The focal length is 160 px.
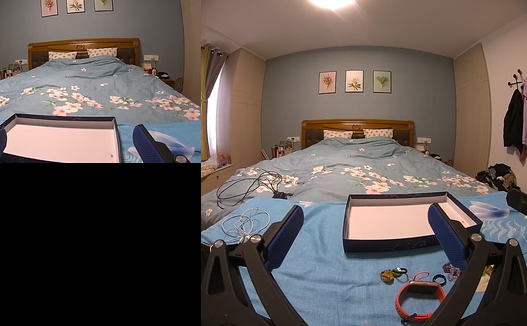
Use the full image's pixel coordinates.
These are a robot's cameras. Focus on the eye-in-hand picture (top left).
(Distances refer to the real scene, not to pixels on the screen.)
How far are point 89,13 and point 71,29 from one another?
1.247ft

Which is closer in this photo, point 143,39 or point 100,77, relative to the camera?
point 100,77

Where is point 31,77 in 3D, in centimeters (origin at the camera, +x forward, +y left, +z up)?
(148.0, 70.6, 4.8)

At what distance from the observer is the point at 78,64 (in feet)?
6.70

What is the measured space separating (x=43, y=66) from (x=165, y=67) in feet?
6.30

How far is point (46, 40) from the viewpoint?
7.858 feet

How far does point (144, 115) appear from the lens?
67.6 centimetres

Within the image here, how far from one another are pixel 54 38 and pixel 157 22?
1.73m

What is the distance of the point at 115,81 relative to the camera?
1337mm

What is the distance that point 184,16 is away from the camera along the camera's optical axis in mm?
2182

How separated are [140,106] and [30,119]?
569 millimetres

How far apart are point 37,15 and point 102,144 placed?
8.436 feet

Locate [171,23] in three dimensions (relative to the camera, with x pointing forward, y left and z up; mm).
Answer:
(2281, -1231, 956)

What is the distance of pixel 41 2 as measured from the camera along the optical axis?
7.405 ft

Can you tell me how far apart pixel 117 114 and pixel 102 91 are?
0.41 meters

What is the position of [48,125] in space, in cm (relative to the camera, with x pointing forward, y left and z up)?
(41.0, 14.6, -12.6)

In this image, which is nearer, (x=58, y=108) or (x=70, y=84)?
(x=58, y=108)

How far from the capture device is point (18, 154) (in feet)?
0.90

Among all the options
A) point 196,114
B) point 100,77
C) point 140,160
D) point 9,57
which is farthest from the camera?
point 9,57

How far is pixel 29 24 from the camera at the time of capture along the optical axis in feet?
7.67

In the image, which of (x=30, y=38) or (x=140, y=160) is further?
(x=30, y=38)

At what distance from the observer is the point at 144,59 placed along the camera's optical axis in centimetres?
241.9

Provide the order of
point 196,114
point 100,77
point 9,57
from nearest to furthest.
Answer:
point 196,114, point 100,77, point 9,57
